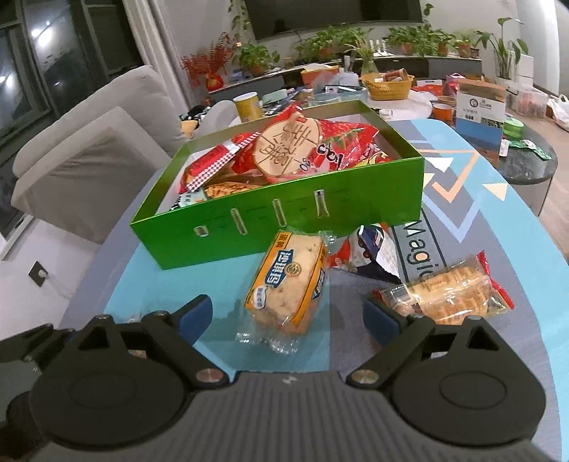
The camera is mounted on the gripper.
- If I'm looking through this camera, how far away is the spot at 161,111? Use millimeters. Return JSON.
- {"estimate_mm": 530}
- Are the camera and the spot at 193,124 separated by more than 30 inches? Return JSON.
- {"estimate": true}
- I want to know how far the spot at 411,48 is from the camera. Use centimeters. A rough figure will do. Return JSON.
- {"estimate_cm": 174}
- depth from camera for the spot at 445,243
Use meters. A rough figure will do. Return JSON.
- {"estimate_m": 0.21}
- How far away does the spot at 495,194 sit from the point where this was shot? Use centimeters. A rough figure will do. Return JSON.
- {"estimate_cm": 23}
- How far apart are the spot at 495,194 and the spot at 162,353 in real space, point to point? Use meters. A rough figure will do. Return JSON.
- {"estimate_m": 0.33}
